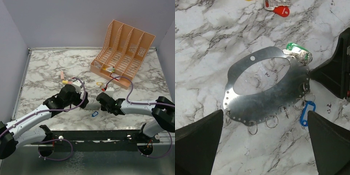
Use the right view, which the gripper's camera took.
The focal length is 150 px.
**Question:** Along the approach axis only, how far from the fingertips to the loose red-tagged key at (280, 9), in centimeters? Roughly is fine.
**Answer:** 23

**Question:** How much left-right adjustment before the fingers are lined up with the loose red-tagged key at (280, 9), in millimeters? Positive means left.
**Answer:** -23

